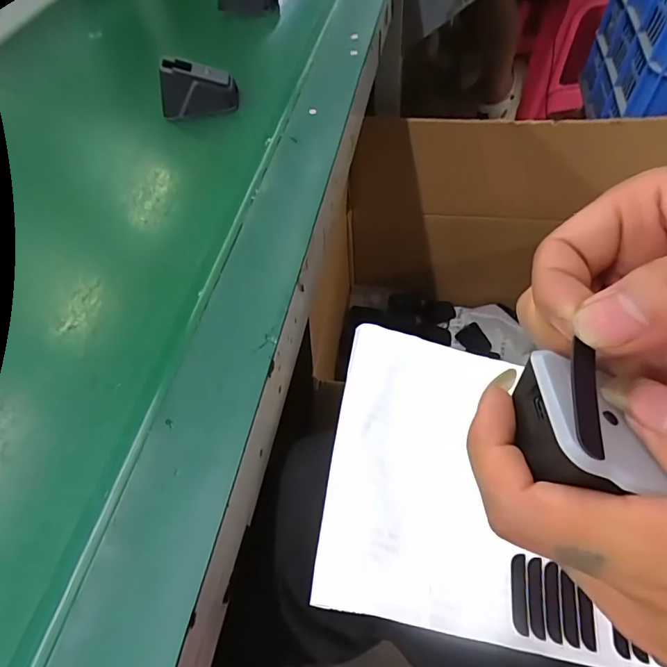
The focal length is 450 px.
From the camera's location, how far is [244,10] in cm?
55.9

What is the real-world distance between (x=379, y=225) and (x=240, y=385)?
66.1cm

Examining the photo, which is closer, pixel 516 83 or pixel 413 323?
pixel 413 323

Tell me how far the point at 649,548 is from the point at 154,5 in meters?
1.11

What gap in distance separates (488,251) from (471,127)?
0.26 metres

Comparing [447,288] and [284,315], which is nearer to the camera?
[284,315]

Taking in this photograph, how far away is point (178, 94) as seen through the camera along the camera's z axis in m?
0.41

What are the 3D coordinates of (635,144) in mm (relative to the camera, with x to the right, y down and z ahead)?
(436, -274, 649)

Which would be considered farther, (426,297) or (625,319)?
(426,297)

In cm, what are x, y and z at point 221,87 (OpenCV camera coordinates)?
(-10.3, -22.5, 41.2)

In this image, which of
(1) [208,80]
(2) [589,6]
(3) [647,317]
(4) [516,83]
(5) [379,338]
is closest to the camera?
(3) [647,317]

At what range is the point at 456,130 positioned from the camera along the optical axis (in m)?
0.65

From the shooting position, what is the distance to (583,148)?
650mm

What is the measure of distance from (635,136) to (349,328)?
22.19 inches

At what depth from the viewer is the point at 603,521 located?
4.51 inches

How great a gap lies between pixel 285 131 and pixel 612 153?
1.744 ft

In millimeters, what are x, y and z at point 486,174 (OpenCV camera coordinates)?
(239, -248, 701)

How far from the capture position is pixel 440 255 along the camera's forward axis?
0.86 meters

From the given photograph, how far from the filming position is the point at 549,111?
137.4 centimetres

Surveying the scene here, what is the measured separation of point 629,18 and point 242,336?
93.9cm

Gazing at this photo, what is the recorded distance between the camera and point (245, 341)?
0.871 feet

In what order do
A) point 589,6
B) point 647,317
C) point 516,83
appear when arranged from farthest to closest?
point 516,83
point 589,6
point 647,317

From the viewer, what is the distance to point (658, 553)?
0.11 metres
